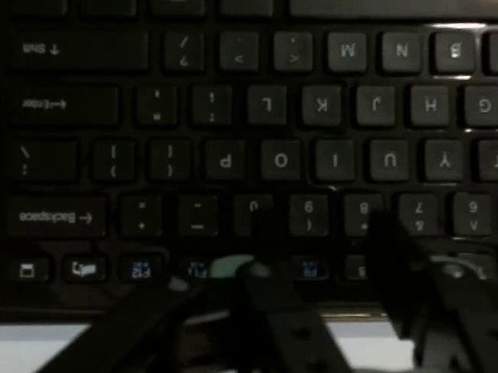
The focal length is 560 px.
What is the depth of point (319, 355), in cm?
9.1
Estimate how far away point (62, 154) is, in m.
0.189
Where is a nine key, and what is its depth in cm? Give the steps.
Location: (309, 215)
Endpoints: (308, 194), (308, 237)
Size in pixels = 237 - 194 = 43 px
Physical size ~ 1.5 cm
Distance from the camera = focal length * physical size / size in pixels = 560 * 1.5 / 43 = 19.5 cm
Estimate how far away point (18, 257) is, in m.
0.188
